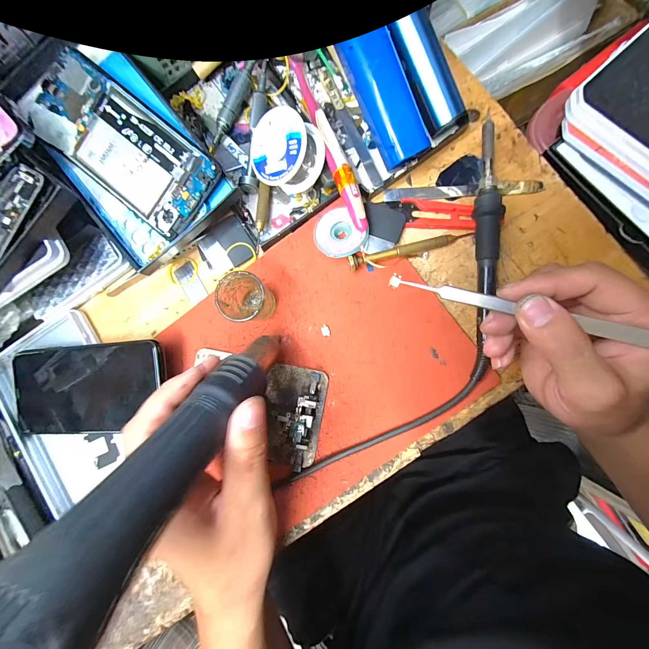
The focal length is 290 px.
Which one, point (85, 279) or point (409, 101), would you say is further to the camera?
point (85, 279)

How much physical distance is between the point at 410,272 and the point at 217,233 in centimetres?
17.2

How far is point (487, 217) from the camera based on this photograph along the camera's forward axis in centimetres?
22.7

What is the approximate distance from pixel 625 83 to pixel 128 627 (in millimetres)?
598

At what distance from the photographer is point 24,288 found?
23.2 cm

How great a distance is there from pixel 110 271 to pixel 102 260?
0.036 ft

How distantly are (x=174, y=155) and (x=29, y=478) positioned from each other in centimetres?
30.3

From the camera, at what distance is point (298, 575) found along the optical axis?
335mm

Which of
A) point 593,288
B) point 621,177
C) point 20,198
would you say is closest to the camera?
point 593,288

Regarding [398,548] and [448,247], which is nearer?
[448,247]

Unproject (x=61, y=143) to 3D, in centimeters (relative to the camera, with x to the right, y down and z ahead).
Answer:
(-20.3, -14.0, 22.7)

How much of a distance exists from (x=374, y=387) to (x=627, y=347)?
15.7 cm

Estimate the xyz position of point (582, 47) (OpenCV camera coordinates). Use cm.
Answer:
(27.4, -29.5, 31.3)

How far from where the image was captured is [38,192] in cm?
20.5

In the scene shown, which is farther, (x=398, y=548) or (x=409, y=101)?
(x=398, y=548)

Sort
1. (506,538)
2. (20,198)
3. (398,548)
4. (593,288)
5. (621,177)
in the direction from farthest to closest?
(398,548)
(506,538)
(621,177)
(20,198)
(593,288)

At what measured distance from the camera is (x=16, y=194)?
205mm

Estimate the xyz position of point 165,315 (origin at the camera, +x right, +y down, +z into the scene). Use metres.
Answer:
(-0.147, -0.008, 0.272)

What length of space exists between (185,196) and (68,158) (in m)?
0.105

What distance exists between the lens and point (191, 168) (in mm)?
222

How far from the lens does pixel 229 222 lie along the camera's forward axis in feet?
0.848

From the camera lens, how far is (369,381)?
0.815 ft

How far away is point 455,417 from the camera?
0.244m
